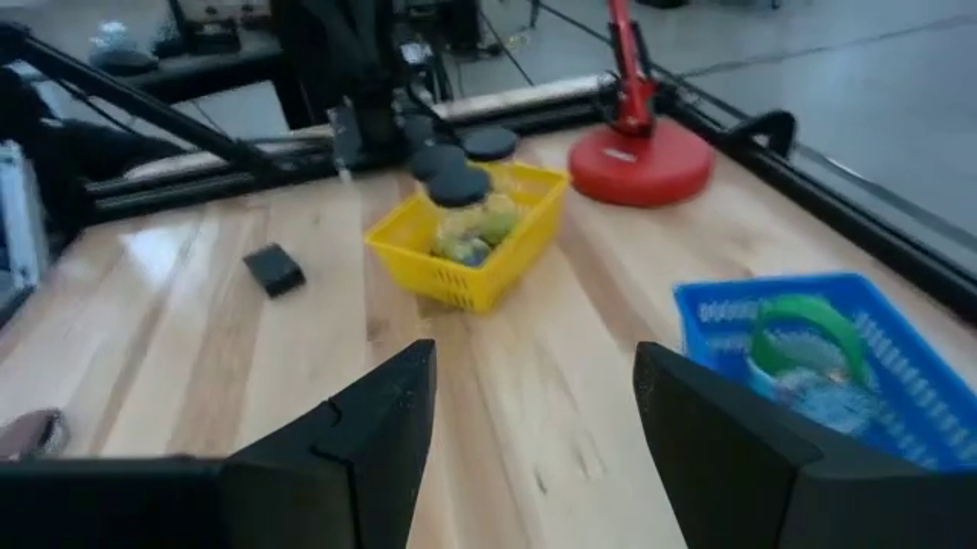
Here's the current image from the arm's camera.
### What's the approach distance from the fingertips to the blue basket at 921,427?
11.0cm

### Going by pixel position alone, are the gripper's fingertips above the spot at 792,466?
yes

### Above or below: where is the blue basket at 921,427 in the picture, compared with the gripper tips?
below

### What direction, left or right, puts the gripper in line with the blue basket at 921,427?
right

